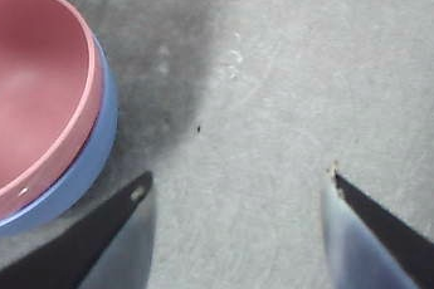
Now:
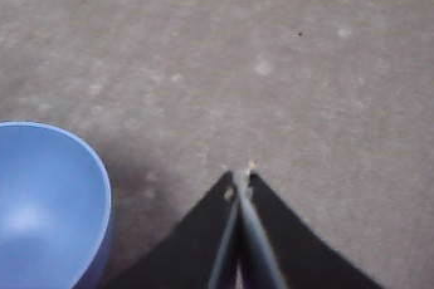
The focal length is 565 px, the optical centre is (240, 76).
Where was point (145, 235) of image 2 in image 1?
[161, 111]
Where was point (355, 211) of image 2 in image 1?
[374, 74]
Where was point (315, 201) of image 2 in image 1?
[332, 66]
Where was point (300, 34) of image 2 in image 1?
out of view
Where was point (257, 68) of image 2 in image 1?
out of view
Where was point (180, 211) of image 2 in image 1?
[194, 85]
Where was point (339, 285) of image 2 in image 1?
on the gripper
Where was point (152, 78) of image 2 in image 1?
out of view
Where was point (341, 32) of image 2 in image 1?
out of view
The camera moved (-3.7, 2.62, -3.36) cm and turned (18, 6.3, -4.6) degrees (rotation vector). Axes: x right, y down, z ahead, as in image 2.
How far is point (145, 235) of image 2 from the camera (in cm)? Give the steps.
In image 1: (161, 111)
Lens distortion: small
With the camera's turn undone = (161, 111) rotated by (-18, -6.3, 4.6) degrees = (77, 292)
Disparity in x = 77 - 145 = -68 px
Pixels from centre = 77 - 240 = -163 px
Depth = (focal length * move right - pixels from centre * move ahead) / disparity = (565 * (-3.7) - (-163) * (-3.36)) / (-68) = (-2090.5 - 547.68) / (-68) = -2638.18 / (-68) = 38.8 cm
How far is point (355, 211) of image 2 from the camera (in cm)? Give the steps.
In image 1: (374, 74)
Lens distortion: small
With the camera's turn undone = (374, 74) rotated by (-18, -6.3, 4.6) degrees = (307, 264)
Disparity in y = 264 - 211 = 53 px
Pixels from centre = 264 - 76 = 188 px
Depth = (focal length * move down - pixels from centre * move ahead) / disparity = (565 * 2.62 - 188 * (-3.36)) / 53 = (1480.3 - (-631.68)) / 53 = 2111.98 / 53 = 39.8 cm
